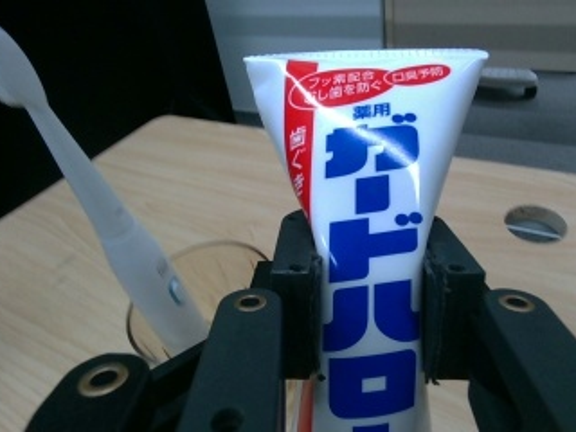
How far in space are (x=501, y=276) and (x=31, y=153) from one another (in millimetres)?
1220

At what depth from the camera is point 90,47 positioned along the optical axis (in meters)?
1.186

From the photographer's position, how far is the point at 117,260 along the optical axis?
0.154 meters

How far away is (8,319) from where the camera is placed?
36.2 cm

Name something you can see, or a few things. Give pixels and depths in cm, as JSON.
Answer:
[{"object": "toothpaste tube", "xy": [377, 216], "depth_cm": 7.9}]

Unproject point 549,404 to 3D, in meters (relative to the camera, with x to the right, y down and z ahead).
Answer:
(0.032, 0.023, 0.045)

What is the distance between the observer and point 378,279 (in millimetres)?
80

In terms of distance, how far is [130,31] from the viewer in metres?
1.253

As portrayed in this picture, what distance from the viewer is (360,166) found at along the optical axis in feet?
0.259

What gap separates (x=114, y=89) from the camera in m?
1.274

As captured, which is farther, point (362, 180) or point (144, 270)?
point (144, 270)

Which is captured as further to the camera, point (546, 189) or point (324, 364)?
point (546, 189)

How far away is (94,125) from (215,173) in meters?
0.957

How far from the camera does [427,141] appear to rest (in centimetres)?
7.8

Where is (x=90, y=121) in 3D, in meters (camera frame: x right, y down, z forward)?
(-0.595, -0.288, 1.247)

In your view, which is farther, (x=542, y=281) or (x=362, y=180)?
(x=542, y=281)

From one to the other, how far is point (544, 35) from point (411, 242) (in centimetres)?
128.4

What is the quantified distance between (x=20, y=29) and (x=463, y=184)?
1.172 meters
